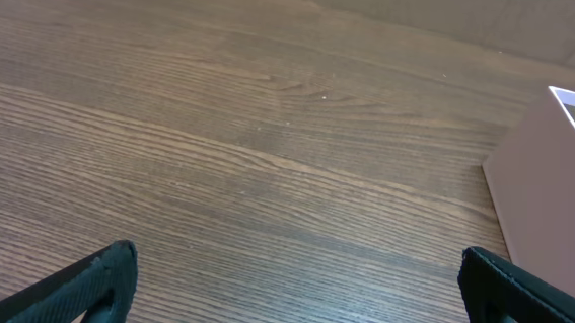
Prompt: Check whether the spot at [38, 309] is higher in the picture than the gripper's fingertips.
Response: No

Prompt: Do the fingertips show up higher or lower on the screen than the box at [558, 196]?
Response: Lower

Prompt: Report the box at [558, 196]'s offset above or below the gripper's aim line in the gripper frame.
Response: Down 2.7 inches

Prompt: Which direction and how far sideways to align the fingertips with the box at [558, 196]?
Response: Right 7.4 inches

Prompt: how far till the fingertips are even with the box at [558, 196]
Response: 5.0 inches

